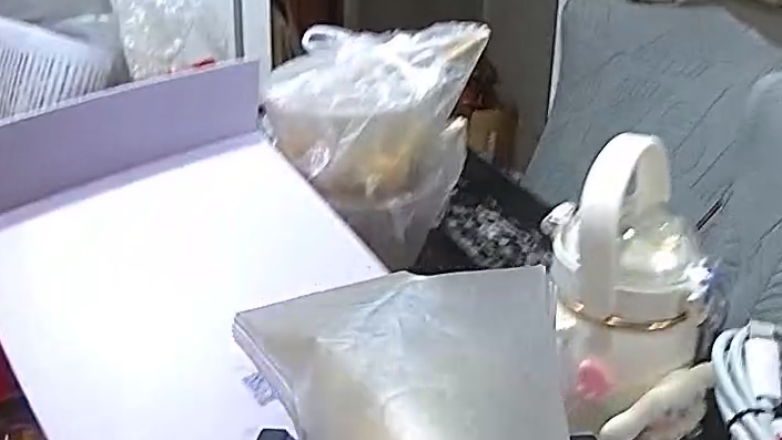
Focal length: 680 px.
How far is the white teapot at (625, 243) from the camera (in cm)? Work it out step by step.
Actual span ≈ 12.9 cm
Endpoints: (613, 137), (643, 394)
Apparent span = √((643 - 613)² + (394 - 137)²) = 259 px
Depth = focal length · actual span / apparent span = 680 · 12.9 / 259 = 33.9 cm
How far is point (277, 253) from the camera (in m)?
0.400
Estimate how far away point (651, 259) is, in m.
0.322
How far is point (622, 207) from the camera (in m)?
0.333
